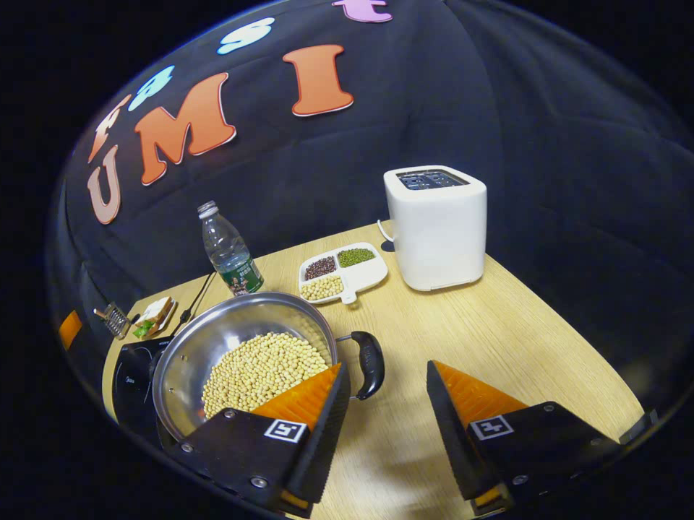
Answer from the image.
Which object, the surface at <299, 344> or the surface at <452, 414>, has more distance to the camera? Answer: the surface at <299, 344>
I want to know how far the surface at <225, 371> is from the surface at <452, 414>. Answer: 29.4 centimeters
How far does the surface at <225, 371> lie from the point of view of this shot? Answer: 25.0 centimeters
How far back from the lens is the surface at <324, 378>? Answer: 12.1 centimeters
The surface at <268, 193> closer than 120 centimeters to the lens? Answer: yep
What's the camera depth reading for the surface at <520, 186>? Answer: 55.0 centimeters
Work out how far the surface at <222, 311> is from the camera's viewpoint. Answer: 30.6 centimeters
